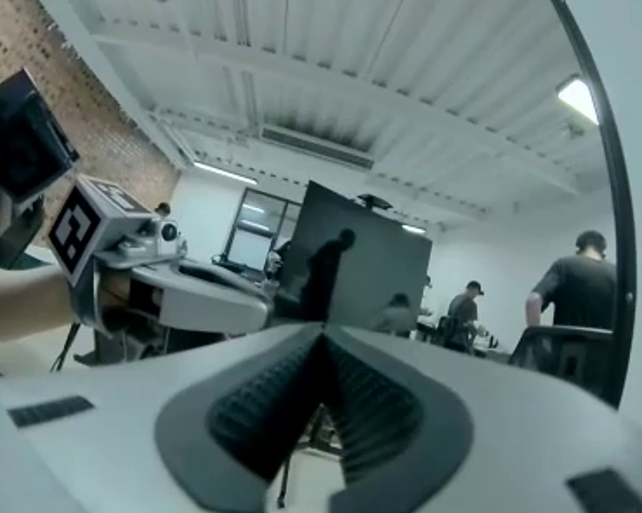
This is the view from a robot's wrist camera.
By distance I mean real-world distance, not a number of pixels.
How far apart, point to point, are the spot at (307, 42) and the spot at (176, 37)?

Approx. 4 ft

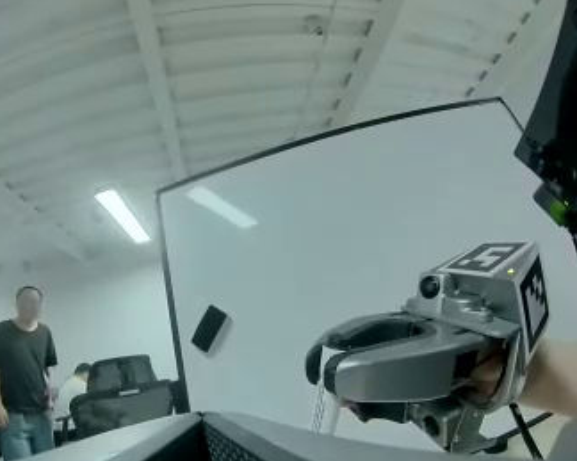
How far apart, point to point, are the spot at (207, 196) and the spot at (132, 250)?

Approx. 11 ft

